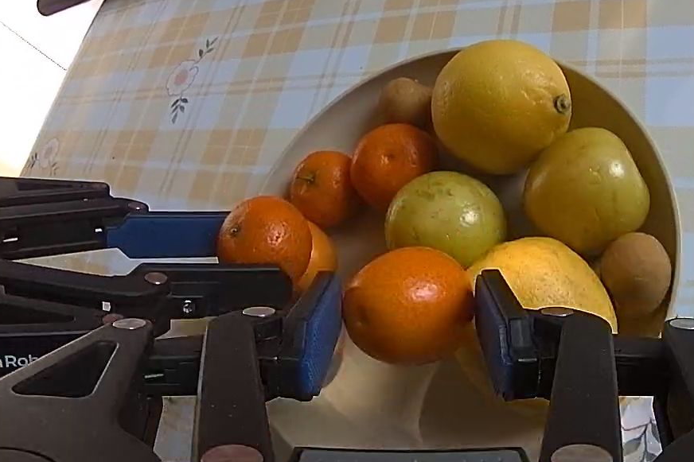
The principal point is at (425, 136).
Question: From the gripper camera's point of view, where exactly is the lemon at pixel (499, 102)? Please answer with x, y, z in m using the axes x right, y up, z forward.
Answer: 0.034, 0.016, 0.219

